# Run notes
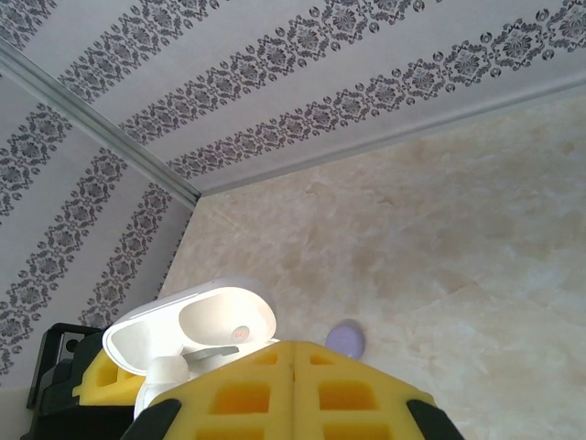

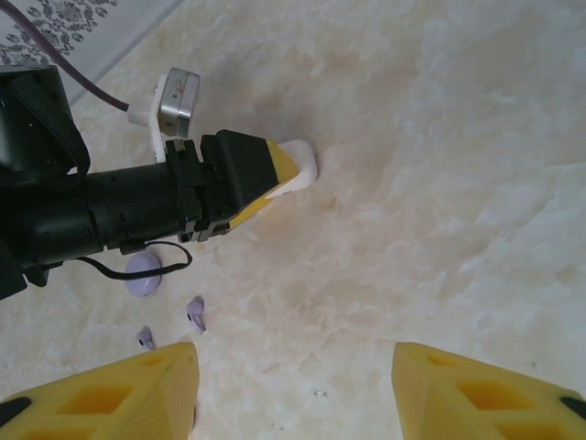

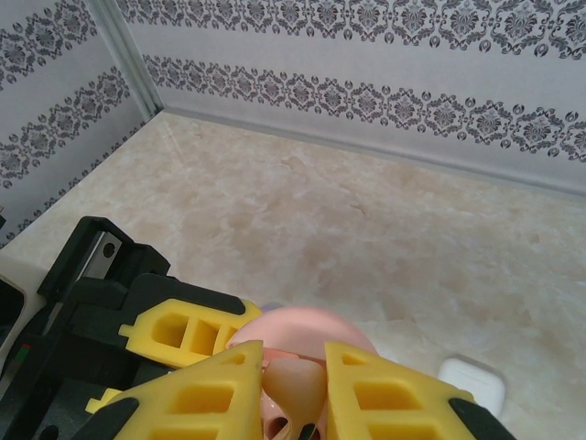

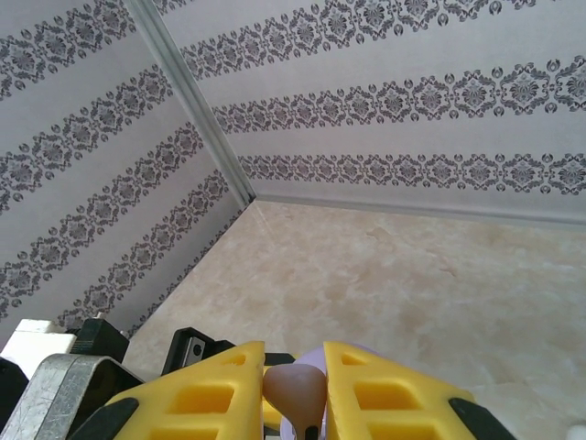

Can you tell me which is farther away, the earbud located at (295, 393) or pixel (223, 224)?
pixel (223, 224)
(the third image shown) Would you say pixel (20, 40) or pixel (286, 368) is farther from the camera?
pixel (20, 40)
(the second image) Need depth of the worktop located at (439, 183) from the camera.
26.2 cm
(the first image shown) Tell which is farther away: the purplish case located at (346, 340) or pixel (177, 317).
the purplish case located at (346, 340)
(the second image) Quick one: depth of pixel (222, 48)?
41.3 cm
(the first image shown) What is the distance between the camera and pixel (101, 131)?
78.2 cm
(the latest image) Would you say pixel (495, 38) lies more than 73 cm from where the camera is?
no
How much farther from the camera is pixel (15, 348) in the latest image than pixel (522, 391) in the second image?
7.7 cm
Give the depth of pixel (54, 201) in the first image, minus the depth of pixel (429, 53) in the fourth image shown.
21.0 cm
